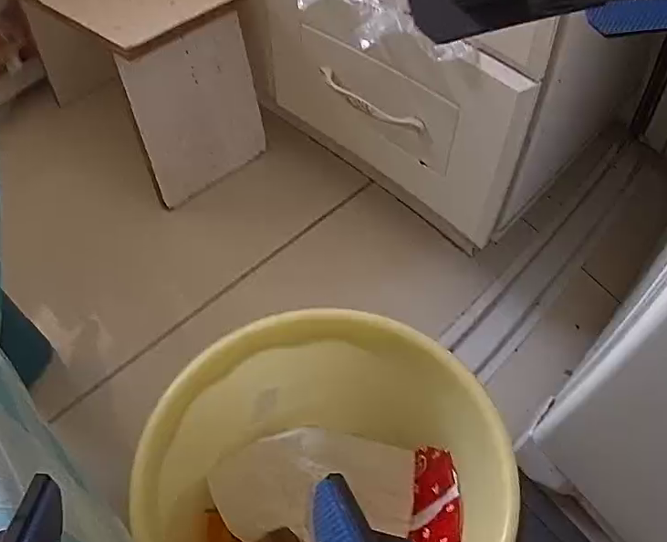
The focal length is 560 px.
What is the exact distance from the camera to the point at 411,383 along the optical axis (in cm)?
35.0

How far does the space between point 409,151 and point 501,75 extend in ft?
0.54

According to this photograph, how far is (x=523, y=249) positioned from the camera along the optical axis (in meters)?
0.70

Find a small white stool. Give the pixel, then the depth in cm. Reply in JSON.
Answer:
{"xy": [151, 53], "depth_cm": 55.7}

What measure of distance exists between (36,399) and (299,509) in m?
0.34

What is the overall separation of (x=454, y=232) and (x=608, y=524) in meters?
0.36

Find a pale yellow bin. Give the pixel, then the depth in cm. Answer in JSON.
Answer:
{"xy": [480, 409], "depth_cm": 30.6}

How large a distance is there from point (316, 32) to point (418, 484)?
1.452 ft

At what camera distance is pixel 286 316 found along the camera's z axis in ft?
1.06

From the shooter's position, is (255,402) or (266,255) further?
(266,255)

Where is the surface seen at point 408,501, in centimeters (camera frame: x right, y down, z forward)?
(6.0, 16.0, 37.8)

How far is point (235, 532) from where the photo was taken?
39.5cm

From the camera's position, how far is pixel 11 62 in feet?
2.51

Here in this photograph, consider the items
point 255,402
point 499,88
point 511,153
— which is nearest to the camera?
point 255,402

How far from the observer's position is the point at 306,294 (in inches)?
25.35

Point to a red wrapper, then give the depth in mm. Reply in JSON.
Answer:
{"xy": [434, 500], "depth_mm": 362}

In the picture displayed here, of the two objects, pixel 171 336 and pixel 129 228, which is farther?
pixel 129 228

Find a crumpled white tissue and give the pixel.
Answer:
(307, 473)

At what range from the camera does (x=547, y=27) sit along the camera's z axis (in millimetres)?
379

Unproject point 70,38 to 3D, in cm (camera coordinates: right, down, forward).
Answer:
(-37.7, -37.3, 74.8)

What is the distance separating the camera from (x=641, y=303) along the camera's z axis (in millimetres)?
347
